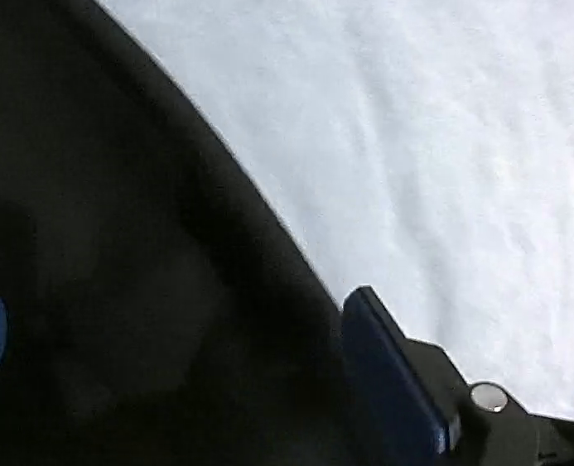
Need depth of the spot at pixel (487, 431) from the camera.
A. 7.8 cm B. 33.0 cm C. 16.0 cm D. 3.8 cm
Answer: A
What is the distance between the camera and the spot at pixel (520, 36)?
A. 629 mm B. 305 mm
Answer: B
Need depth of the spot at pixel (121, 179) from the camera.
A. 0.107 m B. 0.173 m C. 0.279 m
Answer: B
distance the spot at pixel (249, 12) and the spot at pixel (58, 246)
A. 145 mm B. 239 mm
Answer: A
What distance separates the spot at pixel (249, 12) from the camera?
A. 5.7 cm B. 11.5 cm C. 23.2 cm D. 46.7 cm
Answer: C
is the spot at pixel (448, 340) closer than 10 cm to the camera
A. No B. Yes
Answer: A
